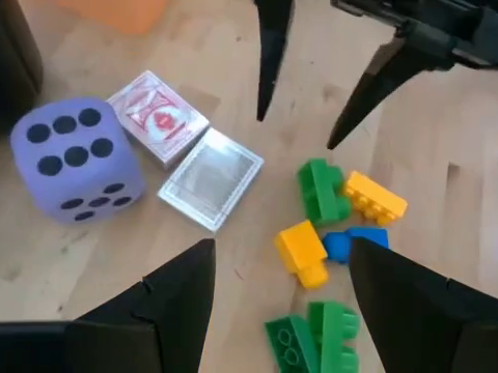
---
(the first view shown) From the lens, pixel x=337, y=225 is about 348 millimeters away.
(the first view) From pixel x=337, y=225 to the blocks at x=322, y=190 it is 48 millimeters.
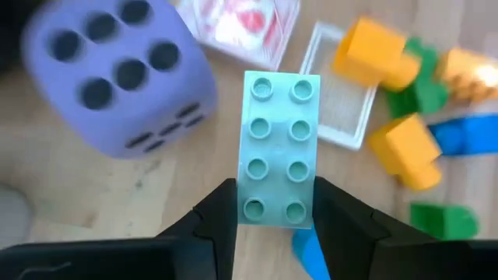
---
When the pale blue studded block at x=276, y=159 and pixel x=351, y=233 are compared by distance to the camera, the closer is pixel x=351, y=233.
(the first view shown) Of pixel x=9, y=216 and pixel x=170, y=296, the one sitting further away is pixel x=9, y=216.
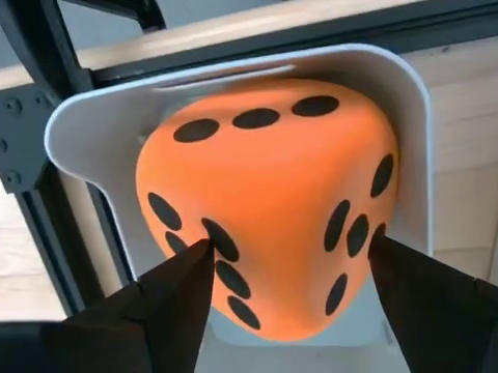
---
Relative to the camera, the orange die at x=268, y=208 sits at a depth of 91 millimeters.
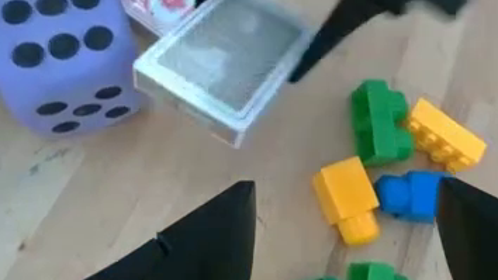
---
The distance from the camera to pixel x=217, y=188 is 337 millimeters.
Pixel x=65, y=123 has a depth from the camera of 308 millimeters.
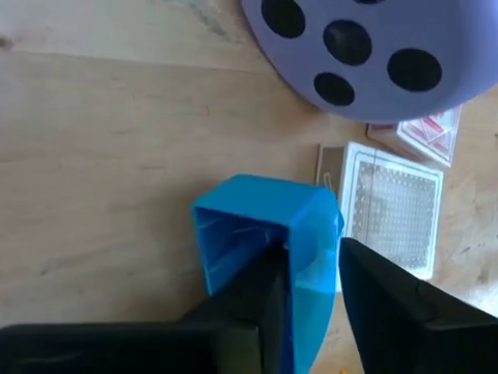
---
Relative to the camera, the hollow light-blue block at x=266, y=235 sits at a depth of 102 millimeters.
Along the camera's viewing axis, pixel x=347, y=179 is 146 millimeters out.
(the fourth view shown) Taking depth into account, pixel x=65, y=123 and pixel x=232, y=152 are 114 millimeters apart.
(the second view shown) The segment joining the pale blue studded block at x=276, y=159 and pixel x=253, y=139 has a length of 12 millimeters.
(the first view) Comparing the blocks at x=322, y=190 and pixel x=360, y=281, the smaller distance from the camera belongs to pixel x=360, y=281.
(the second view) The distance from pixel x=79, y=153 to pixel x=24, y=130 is 43 millimeters.
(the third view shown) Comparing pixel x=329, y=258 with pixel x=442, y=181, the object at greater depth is pixel x=442, y=181.
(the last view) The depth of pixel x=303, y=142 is 155 millimeters.
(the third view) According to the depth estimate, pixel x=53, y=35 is 162 millimeters from the camera.
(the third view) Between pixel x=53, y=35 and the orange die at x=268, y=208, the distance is 143 millimeters.
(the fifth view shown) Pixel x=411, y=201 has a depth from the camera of 175 millimeters.
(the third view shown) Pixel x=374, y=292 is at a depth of 209 millimeters.
